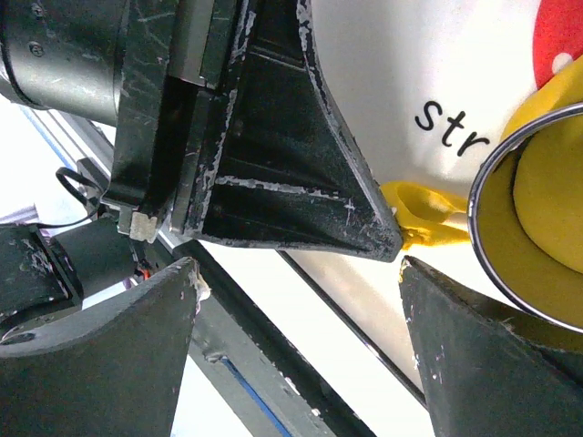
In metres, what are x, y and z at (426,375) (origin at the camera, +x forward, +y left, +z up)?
(0.118, -0.041, -0.048)

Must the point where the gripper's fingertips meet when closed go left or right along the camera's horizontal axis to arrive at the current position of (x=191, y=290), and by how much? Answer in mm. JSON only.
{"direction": "left", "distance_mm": 38}

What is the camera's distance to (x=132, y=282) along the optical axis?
0.372m

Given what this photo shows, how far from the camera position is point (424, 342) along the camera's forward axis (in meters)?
0.118

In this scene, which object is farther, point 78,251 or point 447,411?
point 78,251

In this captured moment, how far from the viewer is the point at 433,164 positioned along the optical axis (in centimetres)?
14.9

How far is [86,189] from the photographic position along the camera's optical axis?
15.49 inches

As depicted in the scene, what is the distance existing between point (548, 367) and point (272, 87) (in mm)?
95

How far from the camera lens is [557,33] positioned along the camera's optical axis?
10.9 cm

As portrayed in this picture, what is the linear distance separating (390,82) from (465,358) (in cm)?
10.4

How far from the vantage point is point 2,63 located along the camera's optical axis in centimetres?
10.6

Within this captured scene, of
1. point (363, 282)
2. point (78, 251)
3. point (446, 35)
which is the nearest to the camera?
point (446, 35)

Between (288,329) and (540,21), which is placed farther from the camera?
(288,329)

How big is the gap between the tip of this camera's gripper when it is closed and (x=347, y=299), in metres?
0.066

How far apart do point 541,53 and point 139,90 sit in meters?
0.114

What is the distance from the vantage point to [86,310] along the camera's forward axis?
95 millimetres

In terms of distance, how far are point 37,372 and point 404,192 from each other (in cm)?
13.2

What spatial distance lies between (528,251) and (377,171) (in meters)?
0.067

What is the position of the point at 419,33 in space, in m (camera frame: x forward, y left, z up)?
(0.135, -0.045, 0.065)

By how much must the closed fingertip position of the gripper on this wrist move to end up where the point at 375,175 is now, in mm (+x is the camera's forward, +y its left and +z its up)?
(20, -34, 36)

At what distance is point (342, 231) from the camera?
0.482 ft

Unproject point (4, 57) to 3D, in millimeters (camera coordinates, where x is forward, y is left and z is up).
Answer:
(105, 76, 43)

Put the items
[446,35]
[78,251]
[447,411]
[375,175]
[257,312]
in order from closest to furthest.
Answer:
1. [447,411]
2. [446,35]
3. [375,175]
4. [257,312]
5. [78,251]

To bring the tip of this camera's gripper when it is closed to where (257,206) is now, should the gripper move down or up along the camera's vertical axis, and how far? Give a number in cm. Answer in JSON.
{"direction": "up", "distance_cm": 2.2}

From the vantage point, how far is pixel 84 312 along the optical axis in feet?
0.308

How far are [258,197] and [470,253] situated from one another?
3.36 inches

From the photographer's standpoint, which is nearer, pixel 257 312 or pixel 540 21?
pixel 540 21
